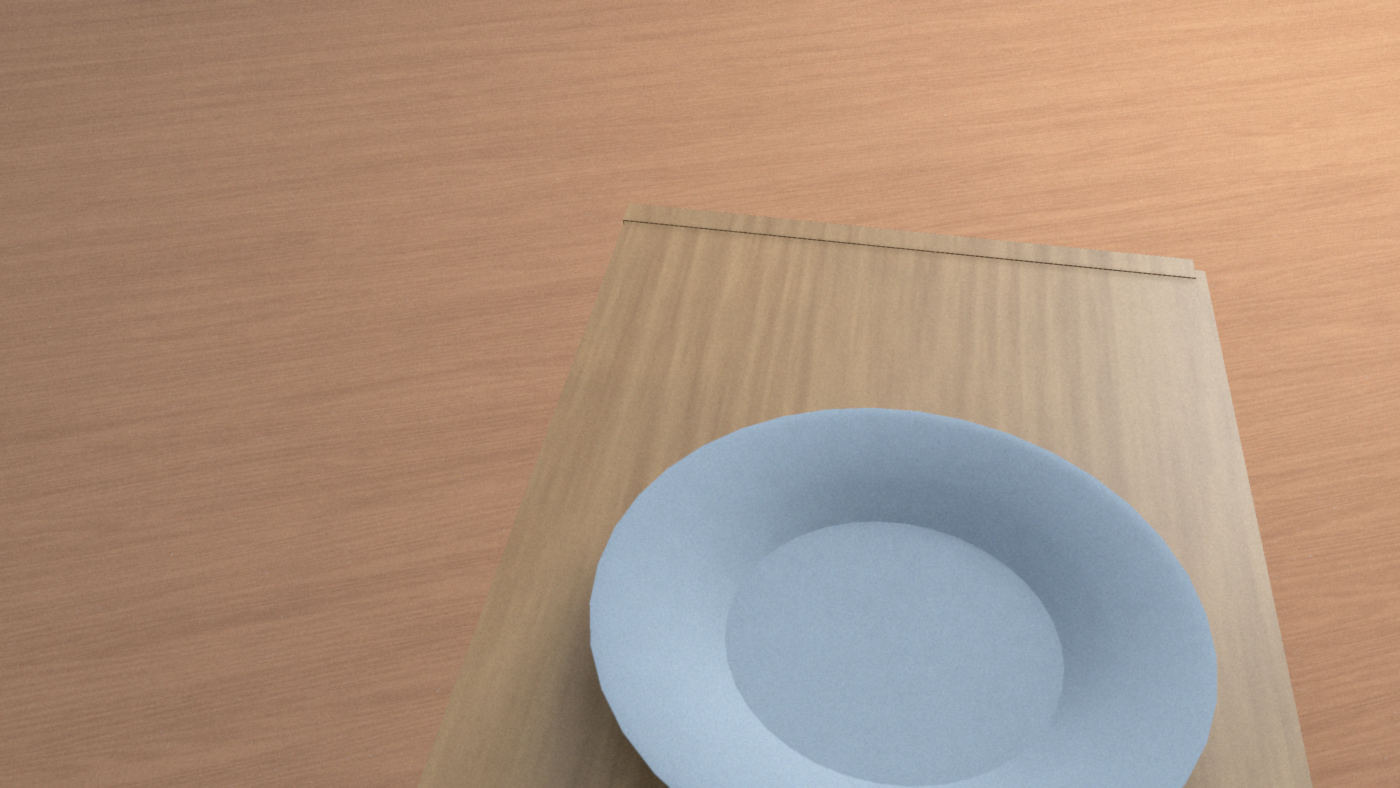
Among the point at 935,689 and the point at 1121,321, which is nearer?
the point at 935,689

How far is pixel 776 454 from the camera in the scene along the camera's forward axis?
0.368 m

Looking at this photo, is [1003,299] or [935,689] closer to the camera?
[935,689]

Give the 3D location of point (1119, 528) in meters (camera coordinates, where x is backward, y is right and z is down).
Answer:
(-0.347, 0.105, 0.034)

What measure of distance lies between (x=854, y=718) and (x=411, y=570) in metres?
0.751

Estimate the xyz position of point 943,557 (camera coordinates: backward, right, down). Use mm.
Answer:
(-353, 62, 42)

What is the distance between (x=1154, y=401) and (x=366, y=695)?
0.668 m

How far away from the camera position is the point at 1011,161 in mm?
1484

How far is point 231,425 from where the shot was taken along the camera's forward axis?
3.743 feet

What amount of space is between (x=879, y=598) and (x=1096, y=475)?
8.2 centimetres

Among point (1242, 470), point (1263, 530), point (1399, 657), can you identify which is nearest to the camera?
point (1242, 470)

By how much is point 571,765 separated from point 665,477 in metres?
0.080

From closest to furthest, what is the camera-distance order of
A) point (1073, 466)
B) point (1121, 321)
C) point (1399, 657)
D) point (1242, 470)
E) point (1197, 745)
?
point (1197, 745) → point (1073, 466) → point (1242, 470) → point (1121, 321) → point (1399, 657)

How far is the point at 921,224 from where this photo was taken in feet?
4.553

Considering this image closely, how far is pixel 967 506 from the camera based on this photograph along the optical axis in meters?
0.361

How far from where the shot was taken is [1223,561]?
359 mm

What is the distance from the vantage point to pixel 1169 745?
0.976 ft

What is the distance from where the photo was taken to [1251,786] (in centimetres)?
30.7

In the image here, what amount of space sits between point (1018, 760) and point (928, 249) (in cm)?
20.6

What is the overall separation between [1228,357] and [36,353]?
104.7 centimetres

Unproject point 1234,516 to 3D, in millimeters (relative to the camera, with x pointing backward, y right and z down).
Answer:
(-372, 143, 33)

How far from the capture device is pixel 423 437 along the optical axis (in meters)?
1.133

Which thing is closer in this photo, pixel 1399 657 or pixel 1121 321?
pixel 1121 321
